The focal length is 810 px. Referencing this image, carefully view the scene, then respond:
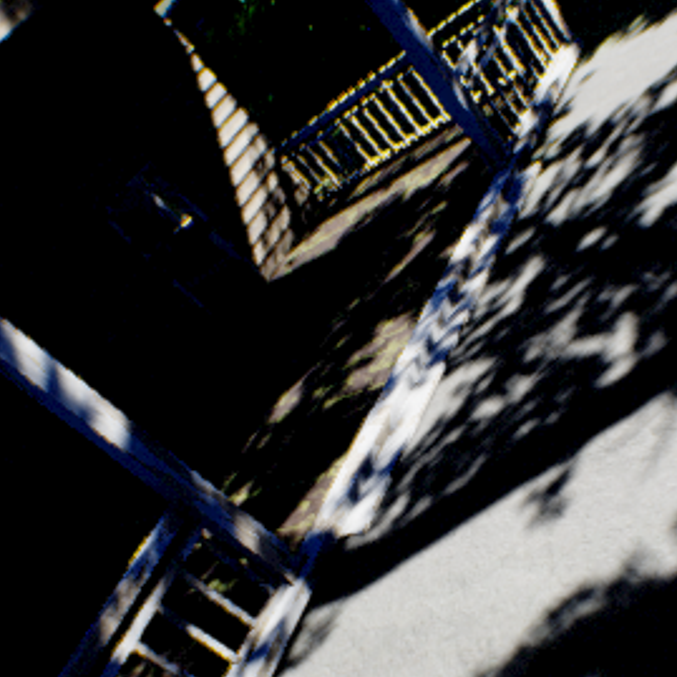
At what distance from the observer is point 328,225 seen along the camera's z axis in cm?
1244

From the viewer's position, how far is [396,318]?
311 inches

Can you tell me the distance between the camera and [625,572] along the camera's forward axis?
3.69 m

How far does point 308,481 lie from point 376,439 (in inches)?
33.1

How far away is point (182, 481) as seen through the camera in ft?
17.1

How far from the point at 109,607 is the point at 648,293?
396 centimetres

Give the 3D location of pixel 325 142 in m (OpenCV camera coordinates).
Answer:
(-0.15, -4.04, 18.29)

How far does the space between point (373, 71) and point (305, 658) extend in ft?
48.0

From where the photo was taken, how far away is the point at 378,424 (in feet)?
20.8

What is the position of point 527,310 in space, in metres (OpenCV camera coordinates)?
(1.52, -0.19, 6.37)

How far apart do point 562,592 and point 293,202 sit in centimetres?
1023

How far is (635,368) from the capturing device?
15.8 ft

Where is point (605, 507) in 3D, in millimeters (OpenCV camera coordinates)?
(1444, 915, 4124)

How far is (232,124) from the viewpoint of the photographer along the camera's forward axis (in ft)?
42.8

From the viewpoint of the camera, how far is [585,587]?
12.5 ft

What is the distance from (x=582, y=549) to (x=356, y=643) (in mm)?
1624

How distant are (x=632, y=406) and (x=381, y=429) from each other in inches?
86.5

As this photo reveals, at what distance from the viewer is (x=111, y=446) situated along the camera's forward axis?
5.05m
